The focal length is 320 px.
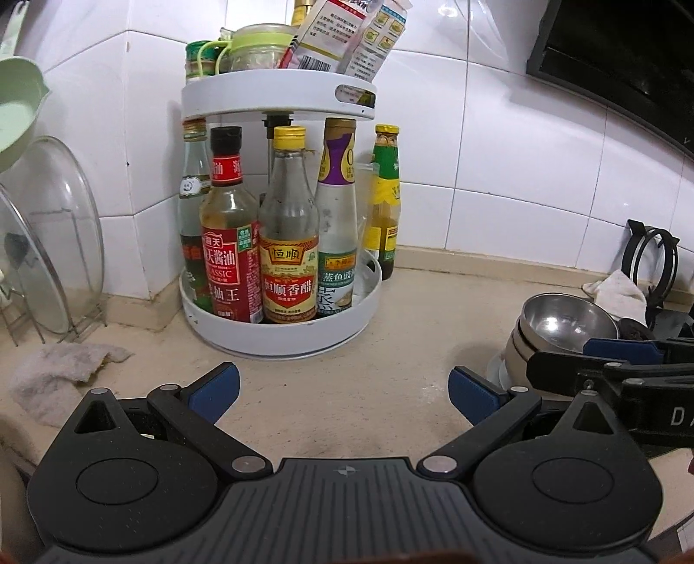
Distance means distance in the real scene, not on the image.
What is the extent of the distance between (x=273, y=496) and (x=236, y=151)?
30.3cm

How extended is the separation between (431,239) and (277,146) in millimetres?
408

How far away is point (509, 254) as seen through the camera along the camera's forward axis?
24.11 inches

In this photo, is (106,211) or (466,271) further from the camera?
(466,271)

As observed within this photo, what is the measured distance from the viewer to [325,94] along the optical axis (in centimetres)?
27.0

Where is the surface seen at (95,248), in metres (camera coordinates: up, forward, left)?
(0.060, 0.331, 0.332)

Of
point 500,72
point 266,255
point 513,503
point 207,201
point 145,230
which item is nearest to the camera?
point 513,503

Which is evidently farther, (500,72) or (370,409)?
(500,72)

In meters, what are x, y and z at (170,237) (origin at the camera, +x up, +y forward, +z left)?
(0.083, 0.429, 0.263)

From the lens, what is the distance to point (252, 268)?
337mm

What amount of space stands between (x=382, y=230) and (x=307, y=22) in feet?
1.163

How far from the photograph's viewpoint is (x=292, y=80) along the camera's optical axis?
25.0 cm

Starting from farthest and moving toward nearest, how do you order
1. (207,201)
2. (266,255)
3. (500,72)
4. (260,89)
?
(500,72) → (266,255) → (207,201) → (260,89)

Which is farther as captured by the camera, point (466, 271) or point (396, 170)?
point (466, 271)

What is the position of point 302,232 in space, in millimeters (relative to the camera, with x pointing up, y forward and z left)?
(61, 319, 44)

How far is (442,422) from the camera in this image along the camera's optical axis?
0.312m

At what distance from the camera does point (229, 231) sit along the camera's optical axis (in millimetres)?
300

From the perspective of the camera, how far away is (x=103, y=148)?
0.296 metres

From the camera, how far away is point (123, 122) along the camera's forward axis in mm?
283

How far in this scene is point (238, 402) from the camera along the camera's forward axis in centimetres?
32.0

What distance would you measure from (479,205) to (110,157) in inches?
24.24

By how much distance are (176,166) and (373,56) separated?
0.314m

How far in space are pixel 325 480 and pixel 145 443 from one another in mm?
43
